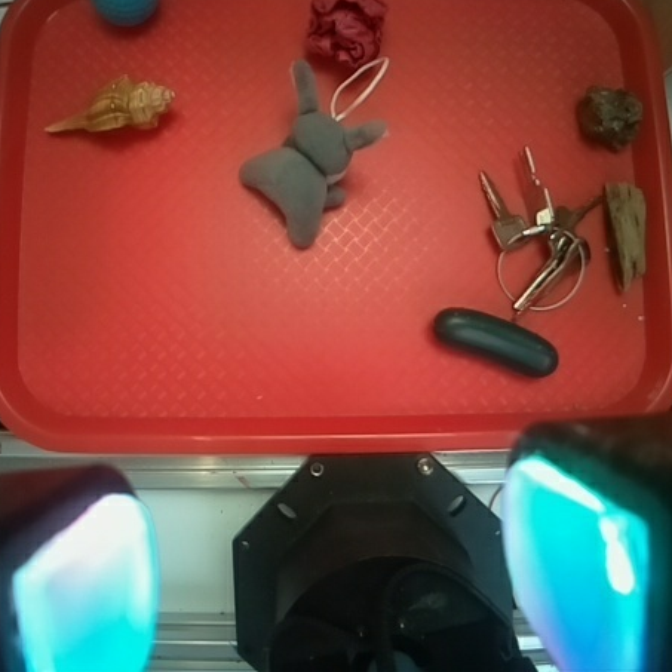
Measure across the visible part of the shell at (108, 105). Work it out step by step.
True size ≈ 2.6 cm
Opposite edges: (107, 85), (111, 129)
Apparent size = sqrt((111 - 107)^2 + (129 - 85)^2) = 44 px
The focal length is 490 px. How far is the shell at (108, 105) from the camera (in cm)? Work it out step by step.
Distance = focal length * true size / apparent size = 490 * 2.6 / 44 = 29.0 cm
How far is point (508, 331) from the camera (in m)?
0.275
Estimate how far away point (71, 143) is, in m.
0.289
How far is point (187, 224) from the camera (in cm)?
28.8
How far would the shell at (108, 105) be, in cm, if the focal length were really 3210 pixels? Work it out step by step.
Distance = focal length * true size / apparent size = 3210 * 2.6 / 44 = 189.7 cm
